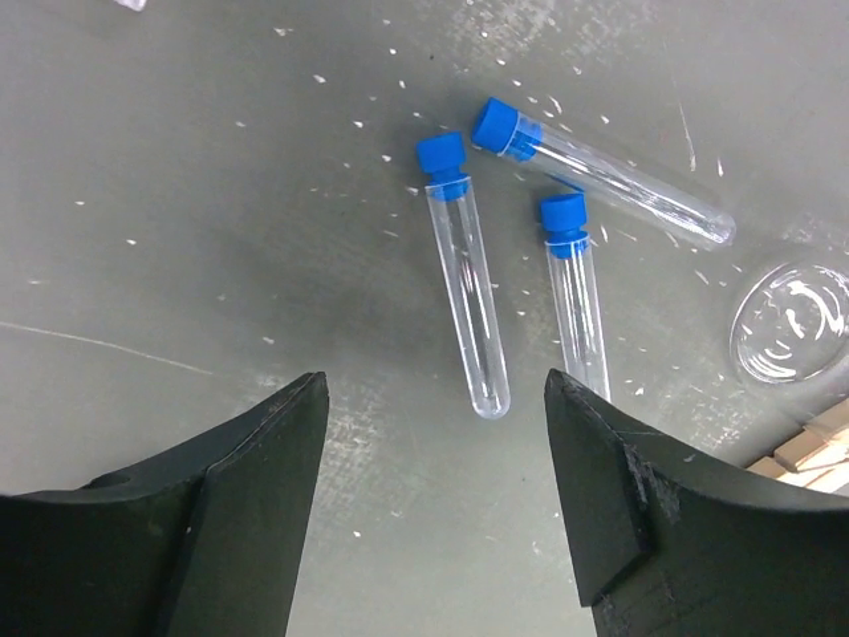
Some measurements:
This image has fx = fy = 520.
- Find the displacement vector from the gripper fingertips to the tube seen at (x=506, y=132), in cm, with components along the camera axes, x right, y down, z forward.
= (1.9, -6.9, -1.0)
